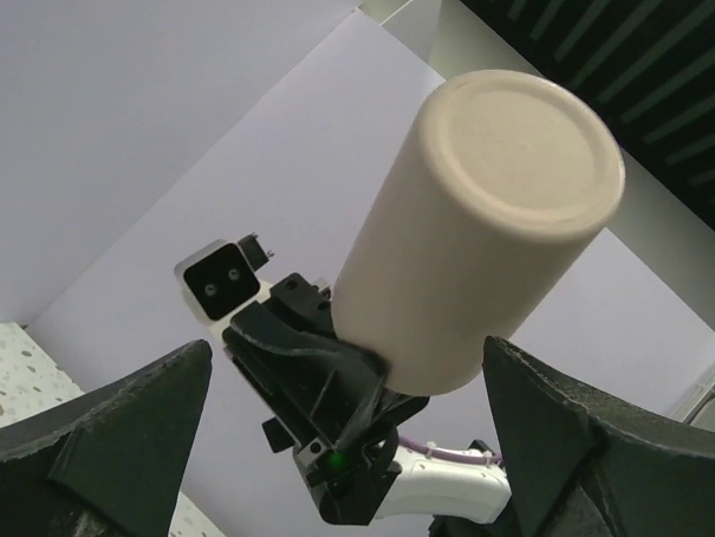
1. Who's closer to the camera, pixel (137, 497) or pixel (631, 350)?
Pixel (137, 497)
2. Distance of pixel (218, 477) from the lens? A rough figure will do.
88 cm
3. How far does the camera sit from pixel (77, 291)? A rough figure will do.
92 cm
